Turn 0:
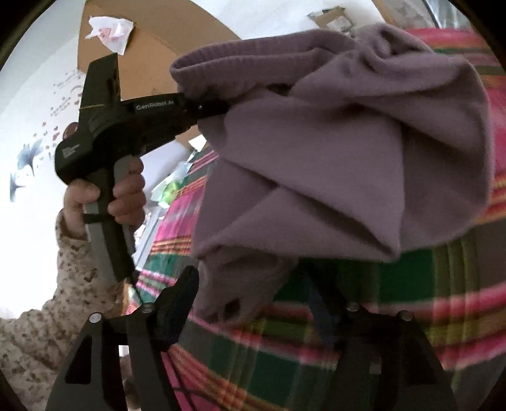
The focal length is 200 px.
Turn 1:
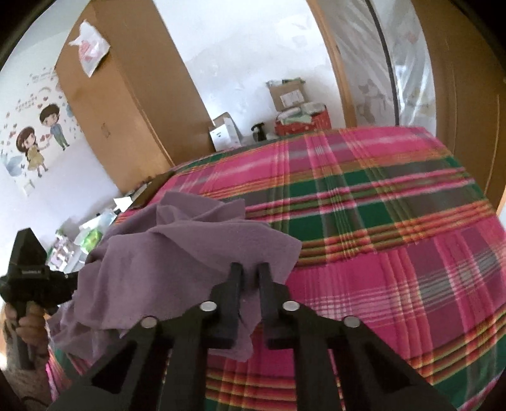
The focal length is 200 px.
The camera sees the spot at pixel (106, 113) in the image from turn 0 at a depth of ten centimetres.
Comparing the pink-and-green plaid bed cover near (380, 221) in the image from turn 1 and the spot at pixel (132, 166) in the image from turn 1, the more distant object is the spot at pixel (132, 166) in the image from turn 1.
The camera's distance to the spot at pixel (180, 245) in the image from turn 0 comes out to twenty-nine centimetres.
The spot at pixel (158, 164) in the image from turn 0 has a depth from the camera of one hundred forty-nine centimetres.
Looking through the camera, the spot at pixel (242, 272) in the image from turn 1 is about twelve centimetres away.
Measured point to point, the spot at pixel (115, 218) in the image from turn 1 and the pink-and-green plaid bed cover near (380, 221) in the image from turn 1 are one hundred eight centimetres apart.
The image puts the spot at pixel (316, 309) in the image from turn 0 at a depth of nine centimetres.
